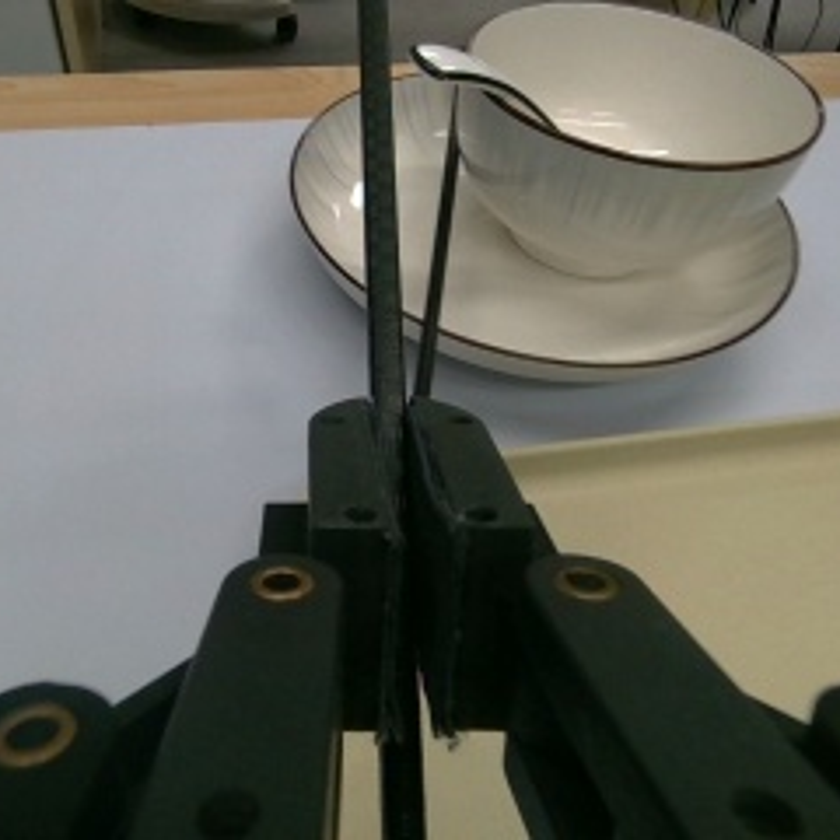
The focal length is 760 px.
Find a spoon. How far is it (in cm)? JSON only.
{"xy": [442, 61], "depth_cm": 21.3}
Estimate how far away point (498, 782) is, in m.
0.171
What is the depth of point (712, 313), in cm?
26.3
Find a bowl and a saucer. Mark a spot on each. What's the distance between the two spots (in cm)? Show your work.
Bowl: at (691, 120), depth ≈ 28.1 cm
Saucer: at (537, 323), depth ≈ 26.4 cm
Difference across the image ≈ 10.0 cm
Depth difference = 28.1 − 26.4 = 1.7 cm
Straight-line distance = √(difference across the image² + depth difference²) = √(10.0² + 1.7²) = 10.1 cm
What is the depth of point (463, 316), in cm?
26.3
